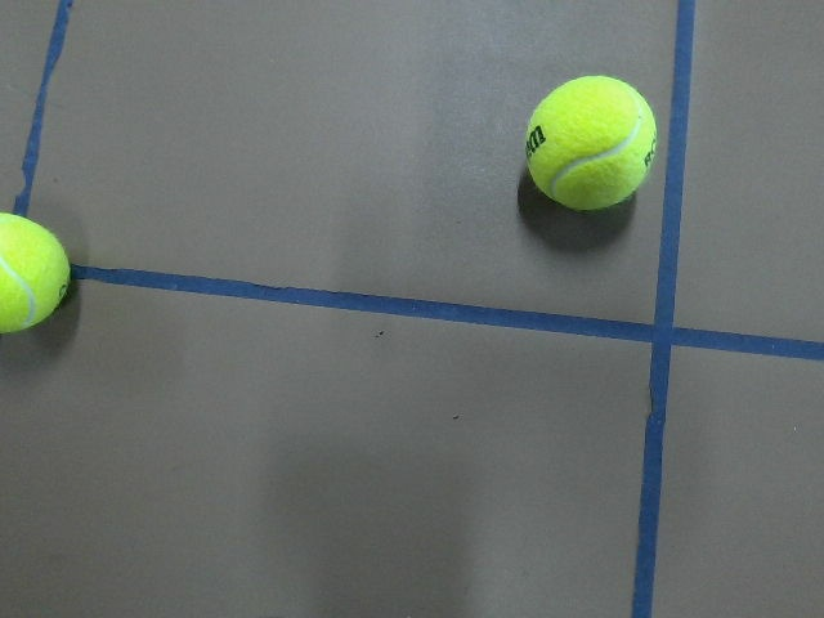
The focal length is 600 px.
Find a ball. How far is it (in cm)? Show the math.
Pixel: (590, 134)
Edge pixels: (590, 76), (590, 209)
Span in pixels = 209 - 76 = 133 px
True span ≈ 6.6 cm
Depth = focal length · true span / span in pixels = 600 · 6.6 / 133 = 29.8 cm
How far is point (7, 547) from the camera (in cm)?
35.8
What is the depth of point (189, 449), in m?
0.354
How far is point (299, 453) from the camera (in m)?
0.347
